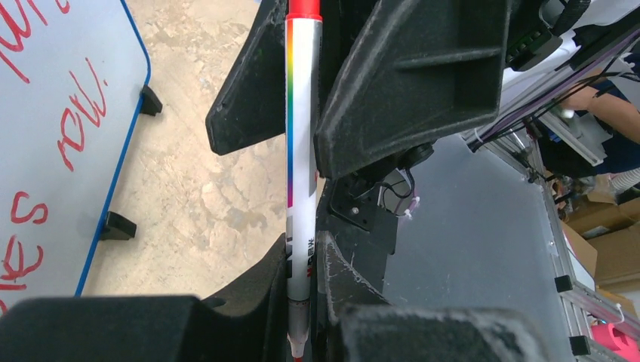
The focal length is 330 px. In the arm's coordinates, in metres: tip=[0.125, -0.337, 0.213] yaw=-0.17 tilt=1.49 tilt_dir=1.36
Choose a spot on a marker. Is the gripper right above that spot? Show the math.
Marker: at (303, 136)
Where the gripper would land: (307, 236)
Gap right in the picture ~ -0.031 m
Gap up in the picture ~ 0.001 m
Picture right, in the arm's axes = (cos(yaw), sin(yaw)) = (cos(-0.17), sin(-0.17)) = (0.986, -0.169)
Picture up, in the arm's axes = (-sin(yaw), cos(yaw)) = (0.169, 0.986)
Move = gap right * picture right + gap up * picture up = -0.031 * (0.986, -0.169) + 0.001 * (0.169, 0.986) = (-0.030, 0.006) m
New position = tip + move = (0.125, -0.337) + (-0.030, 0.006) = (0.095, -0.331) m
Distance to move = sqrt((-0.030)**2 + 0.006**2) = 0.031 m
Lined up (within 0.02 m)? 0.031 >= 0.02, so no
